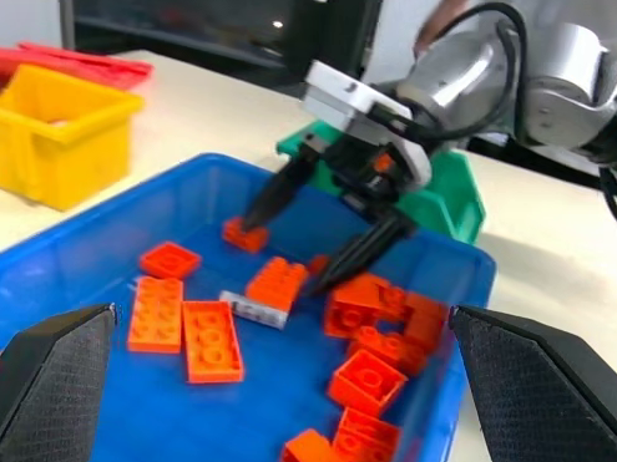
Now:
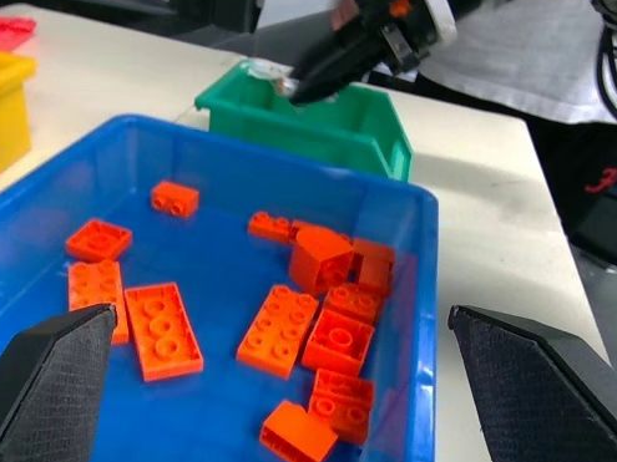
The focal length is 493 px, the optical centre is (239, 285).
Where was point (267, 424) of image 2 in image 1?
[288, 446]
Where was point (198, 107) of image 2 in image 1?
[279, 152]
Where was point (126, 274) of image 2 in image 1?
[188, 292]
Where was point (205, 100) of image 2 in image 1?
[286, 146]
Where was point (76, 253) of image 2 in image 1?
[148, 269]
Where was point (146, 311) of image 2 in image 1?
[199, 323]
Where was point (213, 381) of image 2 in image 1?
[250, 396]
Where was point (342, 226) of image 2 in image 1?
[399, 278]
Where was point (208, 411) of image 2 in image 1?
[238, 427]
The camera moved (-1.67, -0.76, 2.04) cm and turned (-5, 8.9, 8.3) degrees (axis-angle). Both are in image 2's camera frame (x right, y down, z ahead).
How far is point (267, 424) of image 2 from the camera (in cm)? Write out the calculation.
Same point in image 1: (288, 446)
Lens distortion: small
With the camera's turn undone = (288, 446) rotated by (5, -8.9, -8.3) degrees = (230, 396)
Disparity in x = 230 - 267 = -37 px
Pixels from centre = 230 - 239 = -9 px
Depth = (focal length × move right - pixels from centre × move ahead) / disparity = (493 × (-1.67) - (-9) × 2.04) / (-37) = (-823.31 - (-18.36)) / (-37) = -804.95 / (-37) = 21.8 cm
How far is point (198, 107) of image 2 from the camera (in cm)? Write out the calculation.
Same point in image 1: (279, 152)
Lens distortion: small
With the camera's turn undone = (279, 152) rotated by (5, -8.9, -8.3) degrees = (179, 105)
Disparity in x = 179 - 198 = -19 px
Pixels from centre = 179 - 239 = -60 px
Depth = (focal length × move right - pixels from centre × move ahead) / disparity = (493 × (-1.67) - (-60) × 2.04) / (-19) = (-823.31 - (-122.4)) / (-19) = -700.91 / (-19) = 36.9 cm
